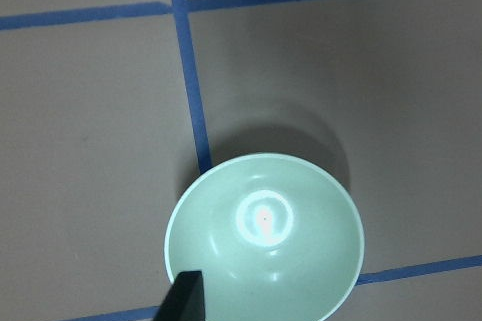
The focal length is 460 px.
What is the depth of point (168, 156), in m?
0.350
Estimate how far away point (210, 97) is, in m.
0.348
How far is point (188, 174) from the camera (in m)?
0.354
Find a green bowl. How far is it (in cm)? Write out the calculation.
Position in the image: (269, 227)
Edges: (204, 173), (327, 316)
Size in the image = √((327 − 204)² + (316 − 173)²) = 189 px
Physical size ≈ 13.4 cm
Distance = focal length × physical size ÷ size in the image = 460 × 13.4 ÷ 189 = 32.6 cm
